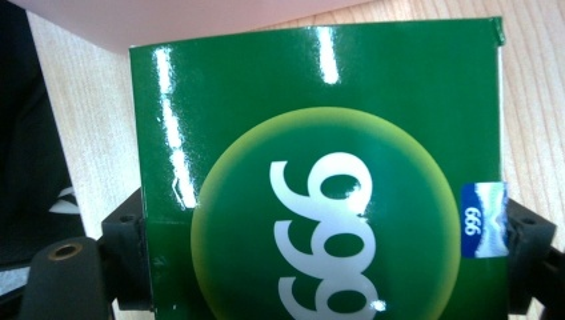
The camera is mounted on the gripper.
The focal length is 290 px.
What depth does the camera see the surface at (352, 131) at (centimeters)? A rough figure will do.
6
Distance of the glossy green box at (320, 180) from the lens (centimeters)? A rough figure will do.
6
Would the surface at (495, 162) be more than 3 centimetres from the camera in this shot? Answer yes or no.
yes
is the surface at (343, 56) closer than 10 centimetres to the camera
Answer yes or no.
yes
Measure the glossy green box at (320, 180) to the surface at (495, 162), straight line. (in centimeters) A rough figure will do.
4
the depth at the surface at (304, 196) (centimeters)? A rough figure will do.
6
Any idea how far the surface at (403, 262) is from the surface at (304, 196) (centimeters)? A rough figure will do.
3
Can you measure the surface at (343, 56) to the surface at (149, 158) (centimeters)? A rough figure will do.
5
